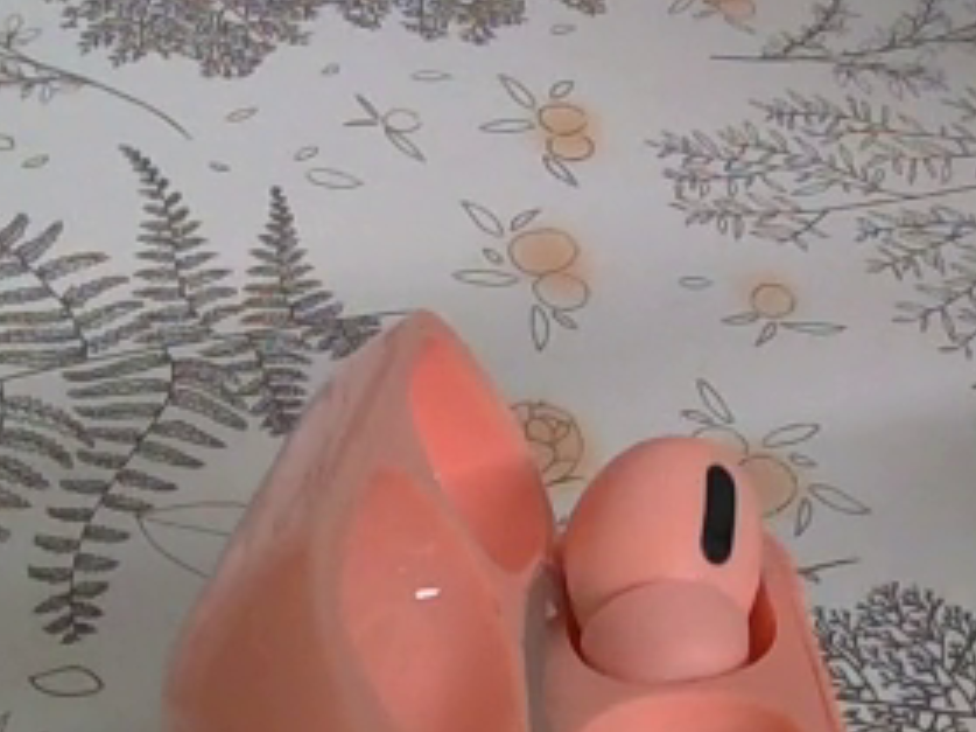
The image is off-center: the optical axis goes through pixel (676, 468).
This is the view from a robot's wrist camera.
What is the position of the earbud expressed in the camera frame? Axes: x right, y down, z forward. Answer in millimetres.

(-1, 5, 94)

